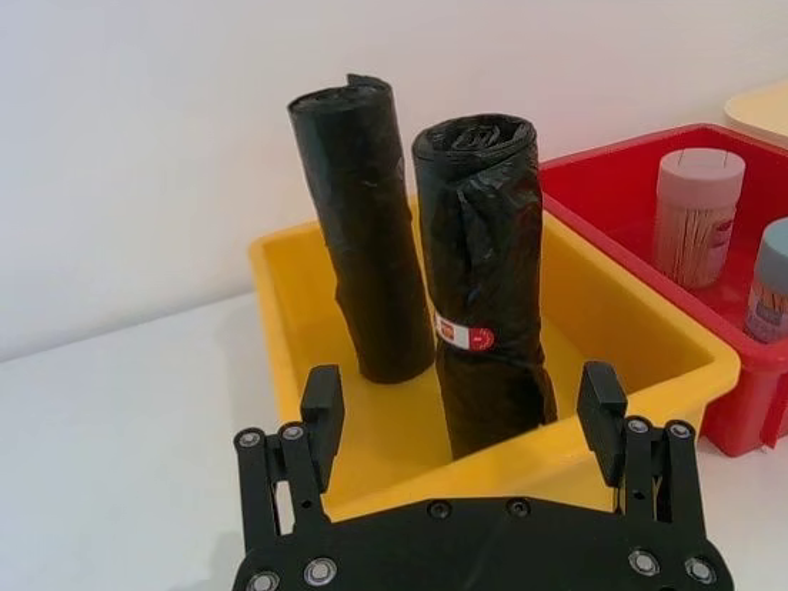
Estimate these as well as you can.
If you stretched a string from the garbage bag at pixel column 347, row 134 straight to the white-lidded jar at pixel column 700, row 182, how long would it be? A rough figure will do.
21 cm
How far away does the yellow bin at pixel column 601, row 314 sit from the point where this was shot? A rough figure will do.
29 cm
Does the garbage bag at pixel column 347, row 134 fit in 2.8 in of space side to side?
yep
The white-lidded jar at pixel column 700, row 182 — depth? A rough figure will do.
33 cm
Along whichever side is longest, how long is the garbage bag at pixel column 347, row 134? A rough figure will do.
16 cm
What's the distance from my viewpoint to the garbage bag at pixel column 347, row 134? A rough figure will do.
24 cm
